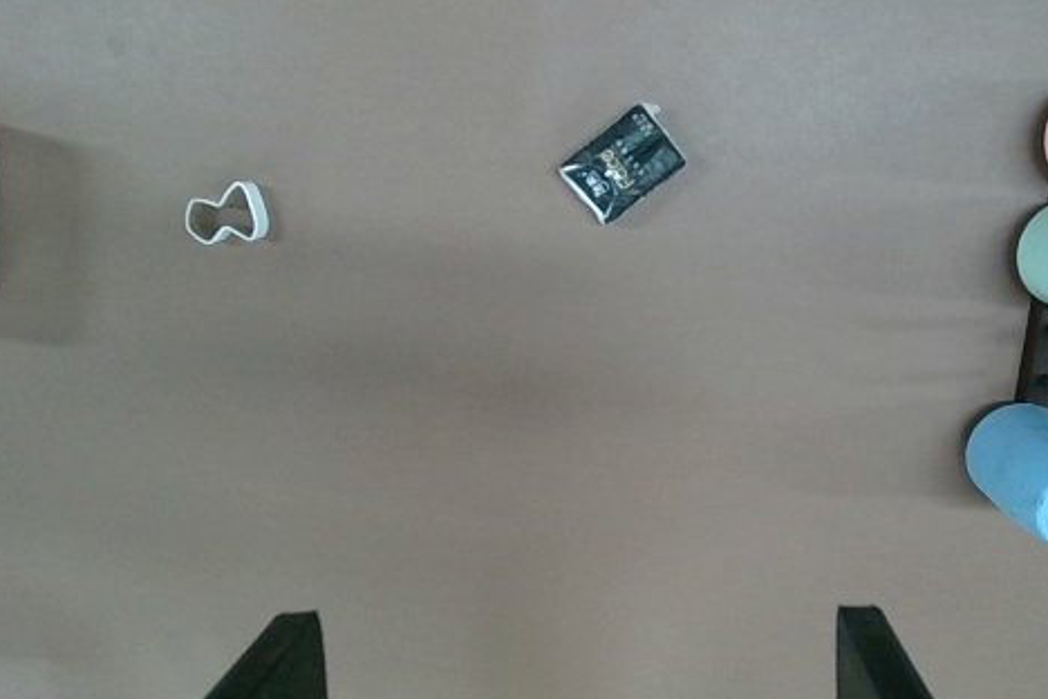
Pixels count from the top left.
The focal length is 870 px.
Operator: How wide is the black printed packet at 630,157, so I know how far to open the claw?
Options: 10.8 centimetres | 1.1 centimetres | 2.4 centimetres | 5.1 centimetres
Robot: 5.1 centimetres
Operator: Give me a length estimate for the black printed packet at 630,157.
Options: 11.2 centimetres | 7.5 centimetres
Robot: 7.5 centimetres
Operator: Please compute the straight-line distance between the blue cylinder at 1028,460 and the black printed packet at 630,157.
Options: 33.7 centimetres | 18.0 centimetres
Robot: 33.7 centimetres
